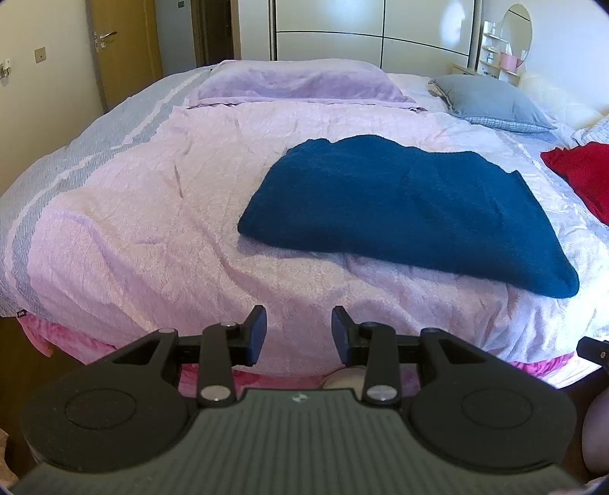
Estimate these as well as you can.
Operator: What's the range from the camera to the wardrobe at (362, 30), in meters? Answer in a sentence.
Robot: The wardrobe at (362, 30) appears at a camera distance of 1.718 m.
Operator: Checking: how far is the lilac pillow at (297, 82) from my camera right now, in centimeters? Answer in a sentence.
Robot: The camera is separated from the lilac pillow at (297, 82) by 78.3 cm.
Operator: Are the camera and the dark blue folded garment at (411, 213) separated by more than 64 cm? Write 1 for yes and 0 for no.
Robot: 0
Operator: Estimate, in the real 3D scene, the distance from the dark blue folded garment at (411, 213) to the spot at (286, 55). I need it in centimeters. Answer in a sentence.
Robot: The segment joining the dark blue folded garment at (411, 213) and the spot at (286, 55) has a length of 221.2 cm.
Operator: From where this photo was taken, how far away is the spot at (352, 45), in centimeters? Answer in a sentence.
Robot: The distance between the lens and the spot at (352, 45) is 182.0 cm.
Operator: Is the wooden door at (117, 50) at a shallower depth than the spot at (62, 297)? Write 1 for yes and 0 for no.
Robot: 0
